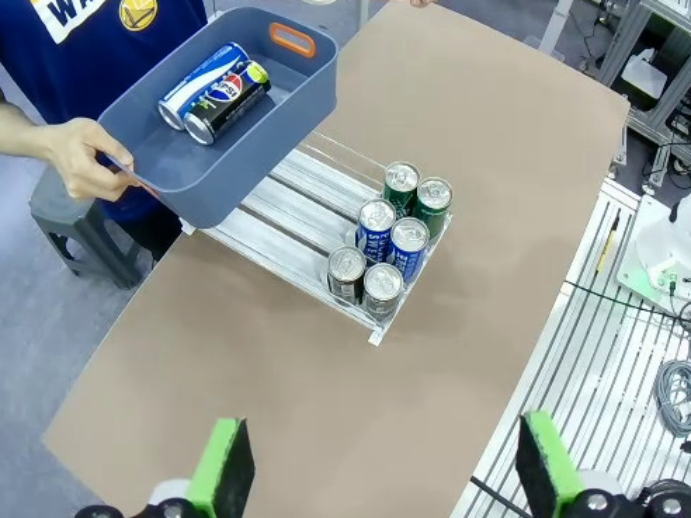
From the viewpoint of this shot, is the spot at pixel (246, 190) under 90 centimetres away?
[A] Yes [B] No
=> [A] Yes
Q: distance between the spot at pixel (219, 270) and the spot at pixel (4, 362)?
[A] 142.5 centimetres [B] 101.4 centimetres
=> [A] 142.5 centimetres
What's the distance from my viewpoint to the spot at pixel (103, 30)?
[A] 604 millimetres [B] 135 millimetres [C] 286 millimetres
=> [A] 604 millimetres
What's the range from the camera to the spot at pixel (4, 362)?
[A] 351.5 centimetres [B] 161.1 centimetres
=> [B] 161.1 centimetres
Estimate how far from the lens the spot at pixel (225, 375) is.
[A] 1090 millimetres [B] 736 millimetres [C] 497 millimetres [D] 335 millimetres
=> [B] 736 millimetres
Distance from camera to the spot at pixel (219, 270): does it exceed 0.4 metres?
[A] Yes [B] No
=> [A] Yes
